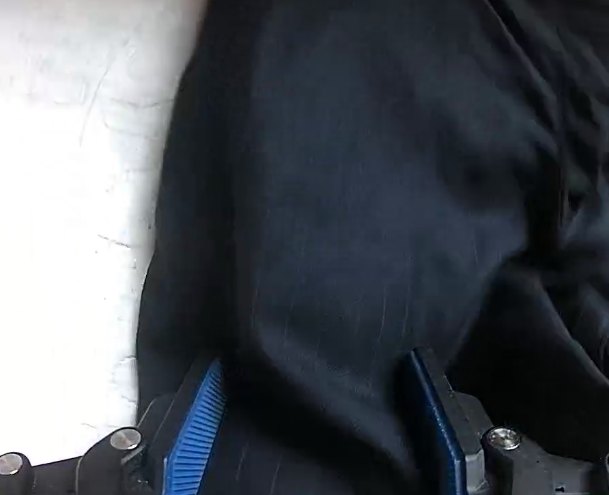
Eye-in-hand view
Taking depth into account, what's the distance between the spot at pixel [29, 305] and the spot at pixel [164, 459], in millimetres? 101 millimetres
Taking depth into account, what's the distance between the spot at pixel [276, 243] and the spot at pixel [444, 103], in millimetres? 78 millimetres
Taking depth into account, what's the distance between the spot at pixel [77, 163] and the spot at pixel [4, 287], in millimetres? 58 millimetres
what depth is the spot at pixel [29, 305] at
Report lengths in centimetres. 13.3 centimetres
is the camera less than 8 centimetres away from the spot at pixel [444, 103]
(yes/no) no
